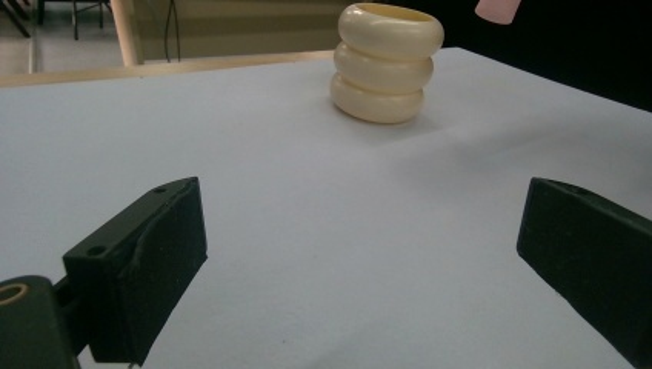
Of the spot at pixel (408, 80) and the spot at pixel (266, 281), the spot at pixel (266, 281) is lower.
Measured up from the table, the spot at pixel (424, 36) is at 9 cm.
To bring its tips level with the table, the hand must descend 8 cm.
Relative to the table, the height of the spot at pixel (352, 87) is 3 cm.
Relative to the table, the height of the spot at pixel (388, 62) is 6 cm.
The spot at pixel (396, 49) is 8 cm above the table.
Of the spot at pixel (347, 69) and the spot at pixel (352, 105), the spot at pixel (347, 69) is higher.
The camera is 15 cm above the table.
